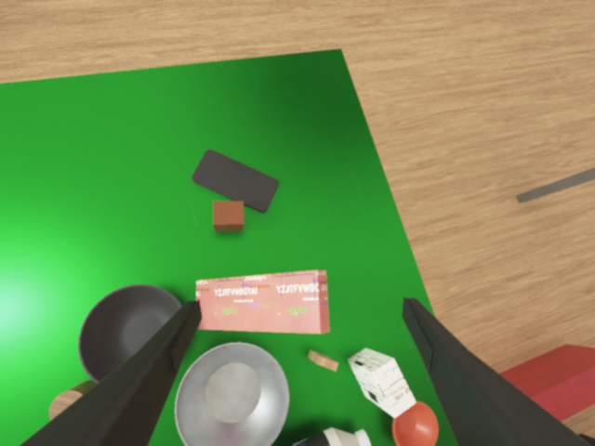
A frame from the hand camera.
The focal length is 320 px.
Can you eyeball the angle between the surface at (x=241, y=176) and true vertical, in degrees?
90

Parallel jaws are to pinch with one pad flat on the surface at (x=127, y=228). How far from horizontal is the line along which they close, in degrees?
90

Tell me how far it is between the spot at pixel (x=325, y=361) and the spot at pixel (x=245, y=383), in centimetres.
13.4

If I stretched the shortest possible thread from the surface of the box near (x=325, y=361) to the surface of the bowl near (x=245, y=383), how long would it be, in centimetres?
5.0

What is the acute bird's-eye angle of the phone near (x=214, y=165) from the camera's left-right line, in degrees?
22

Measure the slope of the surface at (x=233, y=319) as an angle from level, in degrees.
45

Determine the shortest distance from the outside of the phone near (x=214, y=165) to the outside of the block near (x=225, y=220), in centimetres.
0.8

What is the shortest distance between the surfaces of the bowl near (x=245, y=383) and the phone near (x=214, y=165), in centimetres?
22.4

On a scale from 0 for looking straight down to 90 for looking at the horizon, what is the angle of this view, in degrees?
17

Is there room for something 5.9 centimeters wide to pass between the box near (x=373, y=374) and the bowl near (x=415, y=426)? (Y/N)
N

